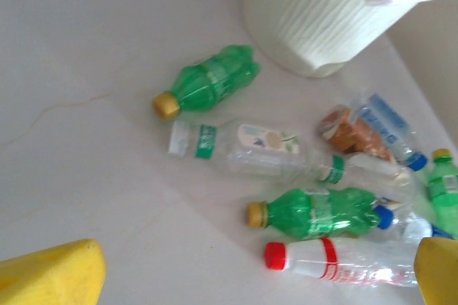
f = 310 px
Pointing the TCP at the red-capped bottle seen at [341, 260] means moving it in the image down.
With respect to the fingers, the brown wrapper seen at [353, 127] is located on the right.
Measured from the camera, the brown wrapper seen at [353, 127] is 44.3 cm away.
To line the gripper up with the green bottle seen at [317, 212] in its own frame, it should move 6.9 cm to the right and 15.8 cm down.
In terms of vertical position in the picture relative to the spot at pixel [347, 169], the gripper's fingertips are further down.
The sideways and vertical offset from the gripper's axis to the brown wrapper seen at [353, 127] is 13.7 cm to the right and 10.6 cm down.
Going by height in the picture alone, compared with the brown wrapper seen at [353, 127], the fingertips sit lower.
